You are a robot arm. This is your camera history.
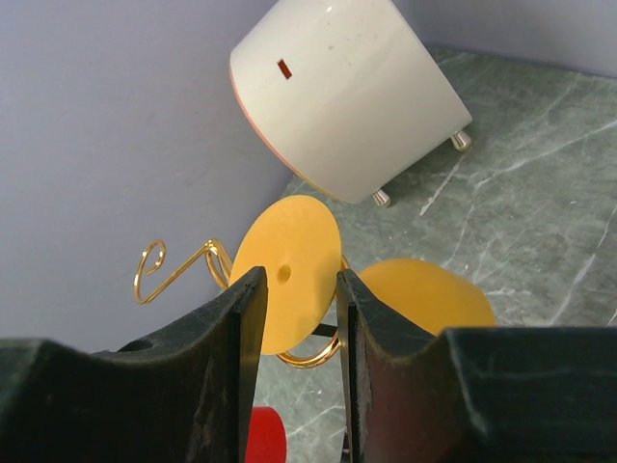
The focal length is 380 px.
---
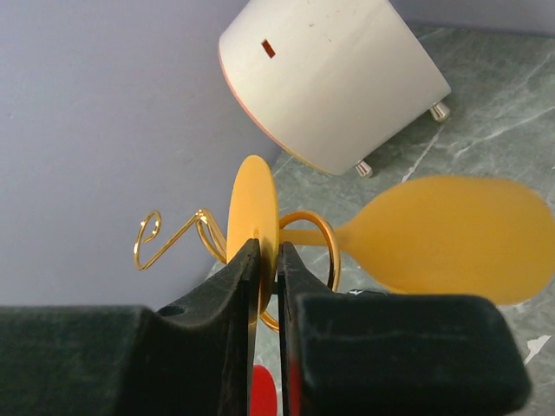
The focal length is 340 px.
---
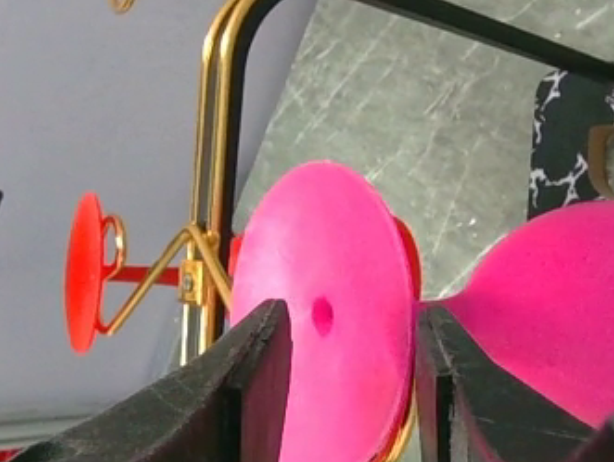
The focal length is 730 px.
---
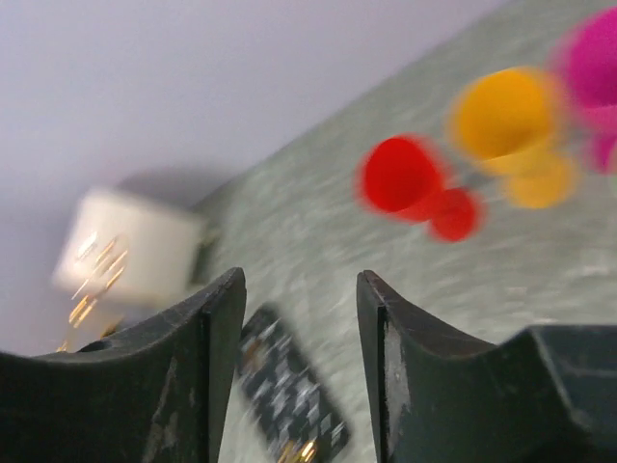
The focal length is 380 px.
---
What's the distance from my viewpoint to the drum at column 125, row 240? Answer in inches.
~26.5 inches

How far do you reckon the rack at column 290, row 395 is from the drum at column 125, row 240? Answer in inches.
~15.4 inches

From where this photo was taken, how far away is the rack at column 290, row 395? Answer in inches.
~22.7 inches

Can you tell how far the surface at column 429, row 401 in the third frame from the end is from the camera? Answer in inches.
~1.1 inches

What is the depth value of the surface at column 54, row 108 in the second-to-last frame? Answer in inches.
~28.2 inches

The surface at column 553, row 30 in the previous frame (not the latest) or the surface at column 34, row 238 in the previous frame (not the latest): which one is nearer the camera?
the surface at column 553, row 30 in the previous frame (not the latest)

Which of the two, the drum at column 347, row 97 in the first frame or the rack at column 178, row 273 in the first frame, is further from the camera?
the drum

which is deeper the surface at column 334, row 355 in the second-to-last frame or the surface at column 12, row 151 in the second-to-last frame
the surface at column 12, row 151 in the second-to-last frame

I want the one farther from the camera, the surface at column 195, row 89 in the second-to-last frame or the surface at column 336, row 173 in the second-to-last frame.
the surface at column 195, row 89 in the second-to-last frame

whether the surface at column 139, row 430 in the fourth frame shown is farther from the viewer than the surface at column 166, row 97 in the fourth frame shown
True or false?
false

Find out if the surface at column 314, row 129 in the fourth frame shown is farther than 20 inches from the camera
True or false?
true

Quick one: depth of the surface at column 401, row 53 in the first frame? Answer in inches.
~12.7 inches

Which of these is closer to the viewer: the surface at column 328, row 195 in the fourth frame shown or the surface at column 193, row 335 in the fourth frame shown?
the surface at column 193, row 335 in the fourth frame shown

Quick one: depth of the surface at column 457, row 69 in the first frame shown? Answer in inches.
~20.5 inches

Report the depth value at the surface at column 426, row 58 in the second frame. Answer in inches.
~12.7 inches

